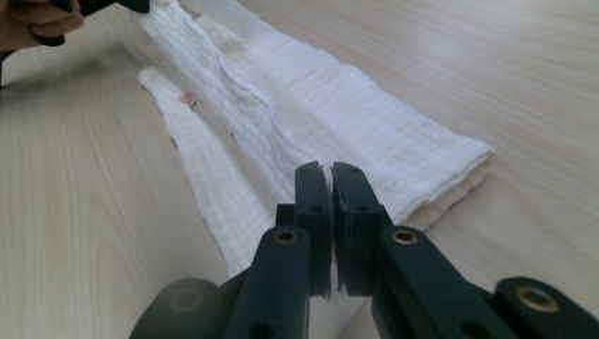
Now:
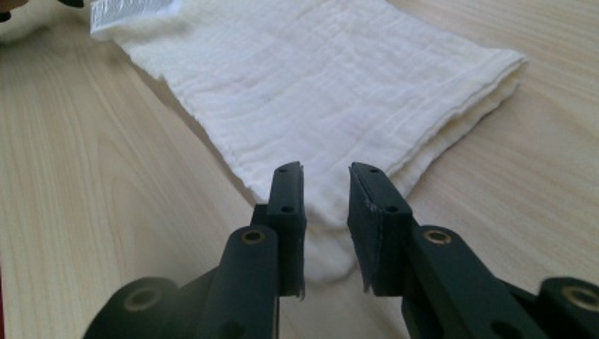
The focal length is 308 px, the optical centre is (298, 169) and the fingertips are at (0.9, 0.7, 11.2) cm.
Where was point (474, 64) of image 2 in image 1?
[446, 151]
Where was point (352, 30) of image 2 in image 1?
[335, 105]
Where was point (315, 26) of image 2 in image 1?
[302, 97]
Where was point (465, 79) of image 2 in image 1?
[437, 166]
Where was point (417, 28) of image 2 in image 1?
[395, 110]
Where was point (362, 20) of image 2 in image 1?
[345, 96]
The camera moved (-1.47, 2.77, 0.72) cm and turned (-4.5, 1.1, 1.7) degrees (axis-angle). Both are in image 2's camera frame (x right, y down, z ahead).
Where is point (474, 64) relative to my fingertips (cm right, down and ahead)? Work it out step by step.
Match in image 1: (446, 151)
Lens distortion: small
With the camera's turn undone = (446, 151) rotated by (4.5, -1.1, -1.7) degrees = (439, 123)
Disparity in y = 123 - 64 = 59 px
Pixels from centre = 123 - 169 = -46 px
Depth = (focal length * move down - pixels from centre * move ahead) / disparity = (308 * 2.77 - (-46) * 0.72) / 59 = (853.16 - (-33.12)) / 59 = 886.28 / 59 = 15.0 cm
Right of the camera = (x - centre x) * depth / focal length = (474 - 298) * 15.0 / 308 = 8.6 cm
Down from the camera = (y - centre y) * depth / focal length = (64 - 169) * 15.0 / 308 = -5.1 cm
From the fingertips = (right, down, depth) - fingertips = (8.6, -5.1, 15.0) - (0.9, 0.7, 11.2) = (7.7, -5.8, 3.8) cm
Between the fingers? no
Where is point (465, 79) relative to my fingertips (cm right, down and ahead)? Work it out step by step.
Match in image 1: (437, 166)
Lens distortion: small
With the camera's turn undone = (437, 166) rotated by (4.5, -1.1, -1.7) degrees = (430, 138)
Disparity in y = 138 - 79 = 59 px
Pixels from centre = 138 - 169 = -31 px
Depth = (focal length * move down - pixels from centre * move ahead) / disparity = (308 * 2.77 - (-31) * 0.72) / 59 = (853.16 - (-22.32)) / 59 = 875.48 / 59 = 14.8 cm
Right of the camera = (x - centre x) * depth / focal length = (465 - 298) * 14.8 / 308 = 8.0 cm
Down from the camera = (y - centre y) * depth / focal length = (79 - 169) * 14.8 / 308 = -4.3 cm
From the fingertips = (right, down, depth) - fingertips = (8.0, -4.3, 14.8) - (0.9, 0.7, 11.2) = (7.1, -5.0, 3.6) cm
Between the fingers? no
